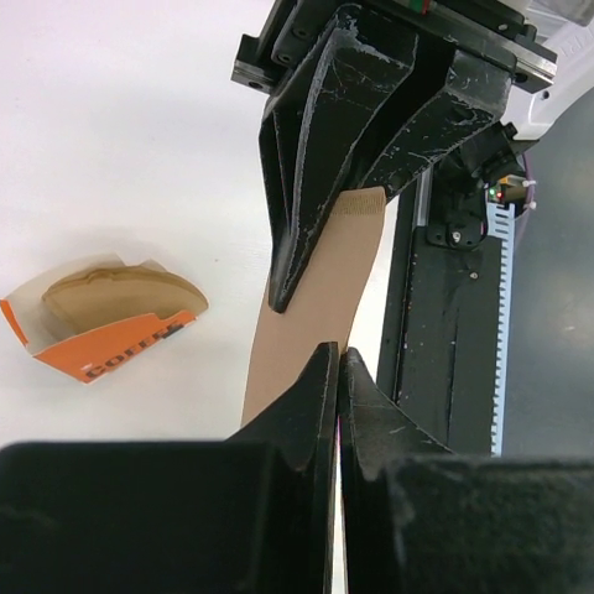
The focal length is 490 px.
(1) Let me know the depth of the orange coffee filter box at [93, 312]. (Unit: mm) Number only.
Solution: 427
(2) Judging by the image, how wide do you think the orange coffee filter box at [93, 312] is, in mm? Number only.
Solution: 142
